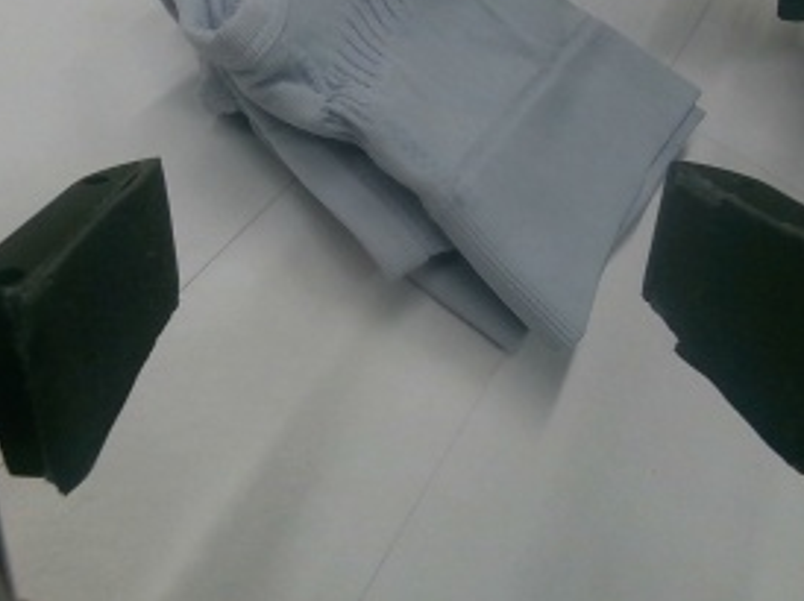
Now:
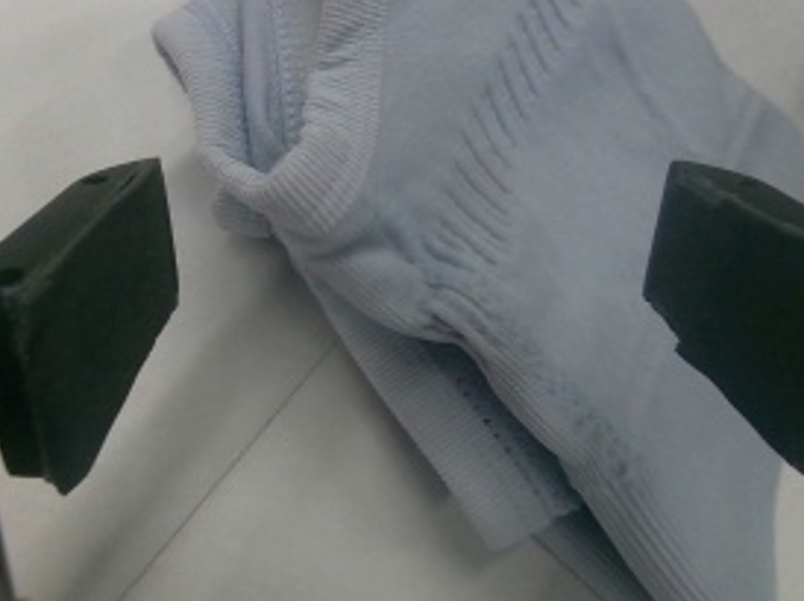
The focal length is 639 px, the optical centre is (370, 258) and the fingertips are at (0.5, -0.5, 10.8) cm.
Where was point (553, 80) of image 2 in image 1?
out of view
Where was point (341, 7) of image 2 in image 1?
out of view
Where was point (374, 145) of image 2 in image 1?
[285, 16]
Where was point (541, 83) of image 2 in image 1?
out of view
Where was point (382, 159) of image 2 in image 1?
[292, 27]
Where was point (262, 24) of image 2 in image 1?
out of view
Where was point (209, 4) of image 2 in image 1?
out of view
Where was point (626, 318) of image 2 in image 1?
[470, 129]
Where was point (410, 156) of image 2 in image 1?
[311, 28]
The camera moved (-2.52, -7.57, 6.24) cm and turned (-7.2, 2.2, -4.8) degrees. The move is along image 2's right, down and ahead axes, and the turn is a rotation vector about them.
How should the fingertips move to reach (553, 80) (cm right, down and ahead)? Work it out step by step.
In image 1: out of view, so can't triangulate
Depth ≈ 14.2 cm
Right of the camera = (x − centre x) × depth ÷ focal length = (553 − 370) × 14.2 ÷ 639 = 4.1 cm
Down from the camera = (y − centre y) × depth ÷ focal length = (80 − 258) × 14.2 ÷ 639 = -4.0 cm
From the fingertips = (right, down, depth) − fingertips = (4.1, -4.0, 14.2) − (0.5, -0.5, 10.8) = (3.6, -3.5, 3.4) cm
Between the fingers? no
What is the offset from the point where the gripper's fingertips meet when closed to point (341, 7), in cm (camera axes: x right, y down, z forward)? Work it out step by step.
In image 1: out of view, so can't triangulate
Depth ≈ 11.6 cm
Right of the camera = (x − centre x) × depth ÷ focal length = (341 − 370) × 11.6 ÷ 639 = -0.5 cm
Down from the camera = (y − centre y) × depth ÷ focal length = (7 − 258) × 11.6 ÷ 639 = -4.6 cm
From the fingertips = (right, down, depth) − fingertips = (-0.5, -4.6, 11.6) − (0.5, -0.5, 10.8) = (-1.0, -4.1, 0.8) cm
Between the fingers? no
